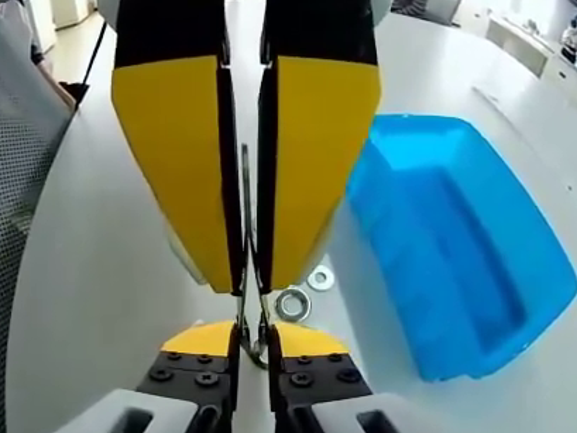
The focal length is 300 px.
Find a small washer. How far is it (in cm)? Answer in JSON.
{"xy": [294, 303], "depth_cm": 15.2}
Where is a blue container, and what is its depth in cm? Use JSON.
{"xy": [478, 275], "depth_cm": 16.0}
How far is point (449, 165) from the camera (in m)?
0.218
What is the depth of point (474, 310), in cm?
14.3
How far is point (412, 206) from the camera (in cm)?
13.4
